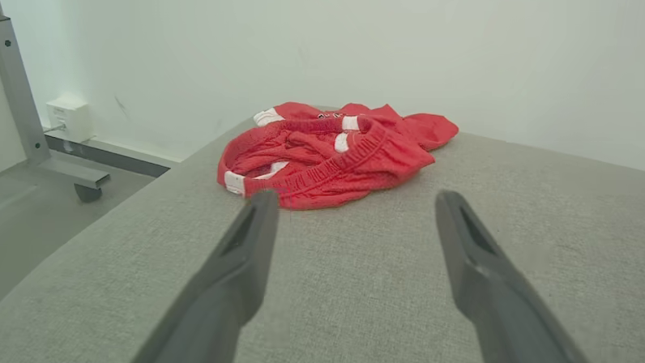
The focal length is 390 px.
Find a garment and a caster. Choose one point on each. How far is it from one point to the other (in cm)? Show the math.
Garment: at (330, 155), depth ≈ 36.8 cm
Caster: at (88, 193), depth ≈ 87.7 cm
Offset across the image ≈ 57.0 cm
Depth offset = 87.7 - 36.8 = 50.9 cm
Total distance = sqrt(offset across the image^2 + depth offset^2) = sqrt(57.0^2 + 50.9^2) = 76.4 cm
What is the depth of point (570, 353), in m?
0.065
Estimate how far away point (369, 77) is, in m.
0.726
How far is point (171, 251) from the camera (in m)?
0.293
